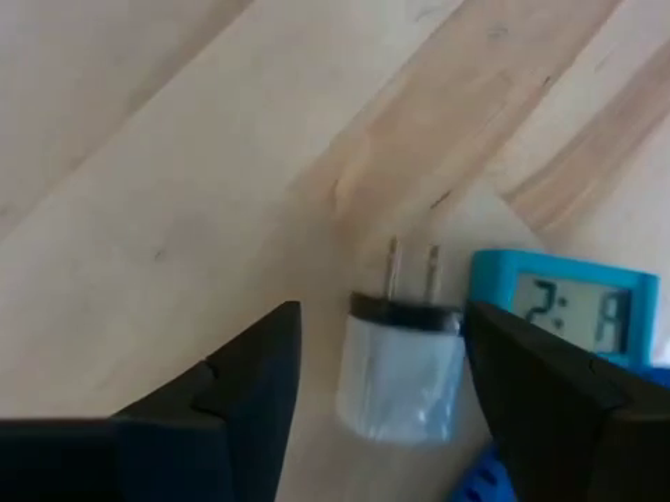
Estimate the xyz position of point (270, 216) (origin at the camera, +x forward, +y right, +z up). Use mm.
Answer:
(130, -18, 10)

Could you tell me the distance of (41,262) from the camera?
0.116 meters

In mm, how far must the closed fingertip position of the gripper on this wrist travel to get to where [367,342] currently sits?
9

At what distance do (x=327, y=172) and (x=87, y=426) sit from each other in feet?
0.348

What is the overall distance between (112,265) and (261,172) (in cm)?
4.6

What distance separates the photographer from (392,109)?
0.455ft

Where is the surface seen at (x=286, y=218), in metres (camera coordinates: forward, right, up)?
(0.131, -0.014, 0.009)

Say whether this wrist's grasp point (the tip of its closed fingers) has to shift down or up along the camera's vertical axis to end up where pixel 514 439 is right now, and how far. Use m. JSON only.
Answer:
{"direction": "down", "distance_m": 0.017}

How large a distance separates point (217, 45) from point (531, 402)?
0.117 m

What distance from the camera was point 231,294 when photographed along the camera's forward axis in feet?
0.419

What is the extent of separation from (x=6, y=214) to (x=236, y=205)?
0.183 ft

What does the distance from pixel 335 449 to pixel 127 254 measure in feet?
0.267

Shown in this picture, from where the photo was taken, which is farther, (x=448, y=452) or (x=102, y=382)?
(x=448, y=452)

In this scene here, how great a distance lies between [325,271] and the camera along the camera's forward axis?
13.4 cm

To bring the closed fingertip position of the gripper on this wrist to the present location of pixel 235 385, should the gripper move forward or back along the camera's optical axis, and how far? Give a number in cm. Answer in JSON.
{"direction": "back", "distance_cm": 4.3}

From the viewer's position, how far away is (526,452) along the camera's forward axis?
7.9 centimetres

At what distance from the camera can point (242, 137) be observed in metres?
0.128

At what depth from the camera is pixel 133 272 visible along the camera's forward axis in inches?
4.79

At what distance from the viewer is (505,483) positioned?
5.43 inches

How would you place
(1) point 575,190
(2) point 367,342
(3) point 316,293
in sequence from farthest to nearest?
1. (1) point 575,190
2. (3) point 316,293
3. (2) point 367,342

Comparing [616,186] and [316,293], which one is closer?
[316,293]

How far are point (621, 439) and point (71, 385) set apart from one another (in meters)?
0.122

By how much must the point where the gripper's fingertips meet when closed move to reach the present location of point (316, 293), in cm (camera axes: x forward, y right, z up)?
(2.5, -1.9, 0.5)

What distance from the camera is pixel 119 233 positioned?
0.396 feet

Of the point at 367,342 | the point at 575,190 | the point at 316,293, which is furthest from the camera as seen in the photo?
the point at 575,190

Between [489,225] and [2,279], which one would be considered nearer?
[2,279]

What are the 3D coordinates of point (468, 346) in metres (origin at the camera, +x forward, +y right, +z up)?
(0.106, 0.031, -0.022)
